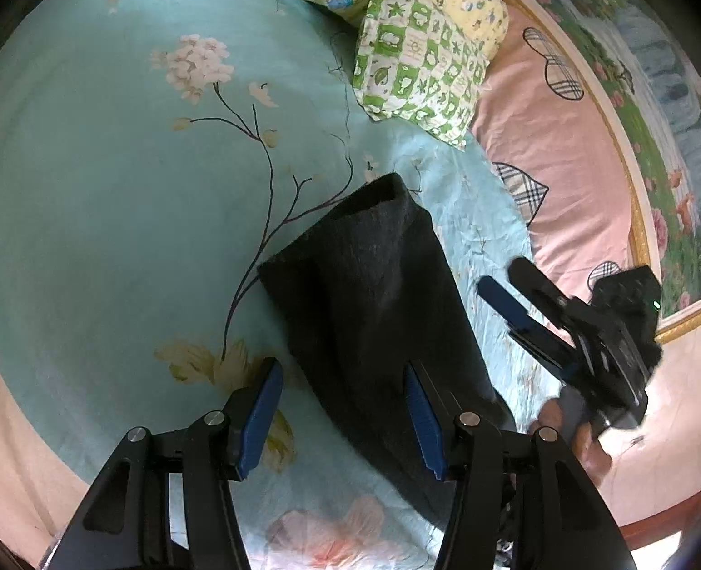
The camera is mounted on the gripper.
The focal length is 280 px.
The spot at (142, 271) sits 82 mm from the camera.
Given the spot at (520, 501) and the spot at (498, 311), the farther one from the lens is the spot at (498, 311).
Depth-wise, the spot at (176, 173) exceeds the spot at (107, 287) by 26 mm.
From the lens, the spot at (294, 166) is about 155 mm away.
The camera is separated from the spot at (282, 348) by 116 mm.
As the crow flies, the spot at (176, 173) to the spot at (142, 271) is 46 mm.
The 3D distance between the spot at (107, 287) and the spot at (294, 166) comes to 122 mm.
